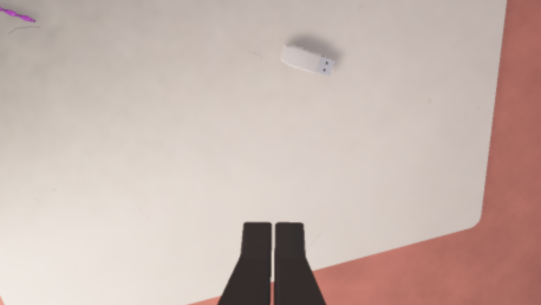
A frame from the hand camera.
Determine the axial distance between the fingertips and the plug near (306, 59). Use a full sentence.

Along the gripper's pointing direction, the plug near (306, 59) lies ahead of the fingertips by 140 millimetres.

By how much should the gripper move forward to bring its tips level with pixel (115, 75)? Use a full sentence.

The along-axis distance from the fingertips to pixel (115, 75) works out to 119 millimetres.

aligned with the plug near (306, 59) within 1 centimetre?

No.

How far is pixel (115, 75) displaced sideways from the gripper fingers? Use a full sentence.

The lateral shift required before the jaws line up with pixel (115, 75) is 105 millimetres left.

